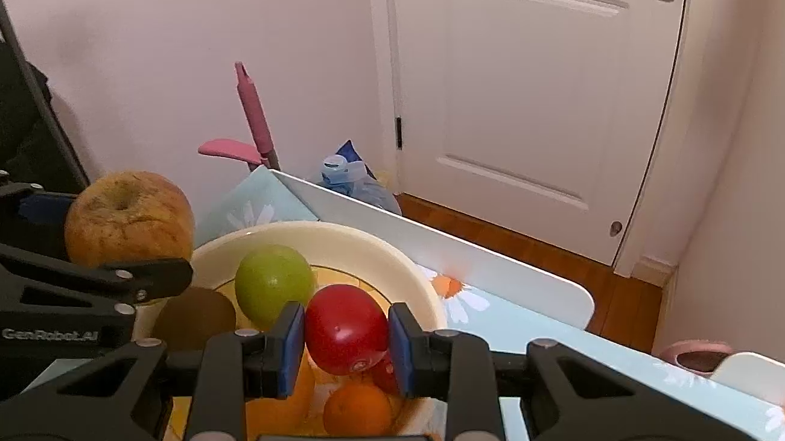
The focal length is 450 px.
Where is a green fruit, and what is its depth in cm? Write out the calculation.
Pixel: (274, 285)
Opposite edges: (237, 304), (305, 259)
Size in the image = sqrt((305 - 237)^2 + (304 - 259)^2) = 82 px
Real size ≈ 5.2 cm
Depth = focal length * real size / size in the image = 450 * 5.2 / 82 = 28.5 cm
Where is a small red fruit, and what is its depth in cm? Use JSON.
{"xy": [346, 330], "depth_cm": 13.0}
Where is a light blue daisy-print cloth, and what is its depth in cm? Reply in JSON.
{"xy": [629, 355], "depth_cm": 23.8}
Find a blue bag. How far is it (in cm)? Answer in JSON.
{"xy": [355, 180], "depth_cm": 94.9}
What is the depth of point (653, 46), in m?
0.794
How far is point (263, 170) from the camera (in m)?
0.358
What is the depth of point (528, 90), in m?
1.071
